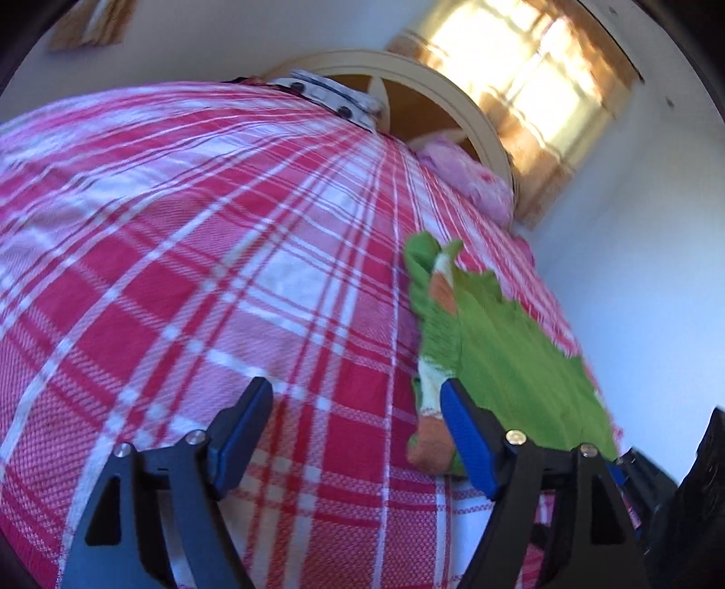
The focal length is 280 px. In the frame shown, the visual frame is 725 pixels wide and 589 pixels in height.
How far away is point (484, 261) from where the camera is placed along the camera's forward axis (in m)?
0.51

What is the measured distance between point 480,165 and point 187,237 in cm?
158.0

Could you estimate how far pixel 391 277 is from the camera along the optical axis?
0.25 metres

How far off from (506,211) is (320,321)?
1424 mm

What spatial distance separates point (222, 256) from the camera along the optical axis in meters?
0.15

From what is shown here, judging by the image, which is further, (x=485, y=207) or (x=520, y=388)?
(x=485, y=207)

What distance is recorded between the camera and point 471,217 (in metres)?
0.81

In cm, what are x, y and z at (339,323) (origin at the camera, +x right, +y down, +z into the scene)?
(-0.9, 0.9, 17.2)

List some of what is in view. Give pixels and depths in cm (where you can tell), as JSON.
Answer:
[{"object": "bedspread", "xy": [181, 281], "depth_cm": 12.7}, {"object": "white patterned pillow", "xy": [335, 98], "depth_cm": 107.5}, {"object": "garment", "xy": [512, 358], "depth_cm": 22.4}, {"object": "white wall", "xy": [644, 272]}, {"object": "round cream headboard", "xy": [453, 100], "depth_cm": 121.9}, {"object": "pink cloth", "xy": [471, 181], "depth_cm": 117.7}]

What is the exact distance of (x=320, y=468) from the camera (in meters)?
0.10

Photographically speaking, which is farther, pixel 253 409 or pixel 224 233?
pixel 224 233

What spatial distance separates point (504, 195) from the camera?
1.23 m

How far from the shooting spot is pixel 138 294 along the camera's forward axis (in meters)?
0.11

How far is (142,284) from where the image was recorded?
4.35 inches

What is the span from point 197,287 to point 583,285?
7.542ft

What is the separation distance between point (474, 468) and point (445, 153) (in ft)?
4.96

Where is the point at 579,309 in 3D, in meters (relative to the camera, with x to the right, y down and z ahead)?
(1.642, 0.001, 1.518)

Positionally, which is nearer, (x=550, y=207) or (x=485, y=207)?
(x=485, y=207)
